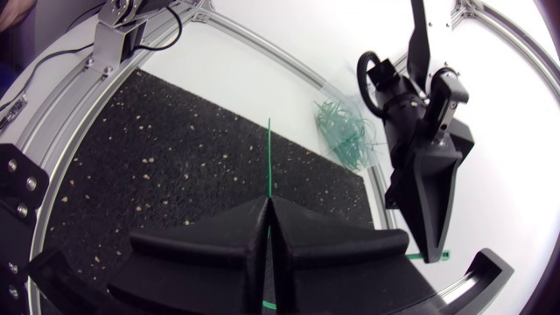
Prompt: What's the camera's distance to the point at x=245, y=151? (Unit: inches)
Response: 12.2 inches.

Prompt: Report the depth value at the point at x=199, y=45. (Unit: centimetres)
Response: 41.2 centimetres.

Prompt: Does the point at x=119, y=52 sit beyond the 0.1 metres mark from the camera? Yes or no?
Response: Yes.

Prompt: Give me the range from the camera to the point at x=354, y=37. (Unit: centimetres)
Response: 57.0 centimetres.

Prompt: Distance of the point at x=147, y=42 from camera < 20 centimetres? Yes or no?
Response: No.

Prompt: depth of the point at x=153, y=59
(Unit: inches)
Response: 11.8 inches.

